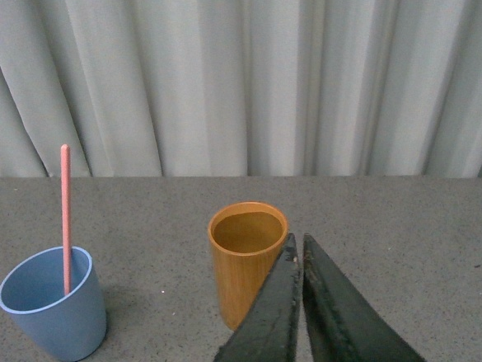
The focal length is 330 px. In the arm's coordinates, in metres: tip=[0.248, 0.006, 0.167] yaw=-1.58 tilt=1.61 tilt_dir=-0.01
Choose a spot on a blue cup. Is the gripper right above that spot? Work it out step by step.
Blue cup: pixel (67, 325)
Going straight down, the gripper lands: below the image
Error right in the image ≈ -0.199 m
Error up in the image ≈ 0.122 m
Image right, in the arm's axes = (cos(yaw), sin(yaw)) = (cos(-1.58), sin(-1.58)) = (-0.009, -1.000)
Image up, in the arm's axes = (-sin(yaw), cos(yaw)) = (1.000, -0.009)
Move = error right × image right + error up × image up = -0.199 × (-0.009, -1.000) + 0.122 × (1.000, -0.009) = (0.124, 0.198) m
New position = tip + move = (0.248, 0.006) + (0.124, 0.198) = (0.372, 0.204) m
Length of the move = √(0.124² + 0.198²) = 0.234 m
Lined up (within 0.02 m)? 0.234 ≥ 0.02, so no
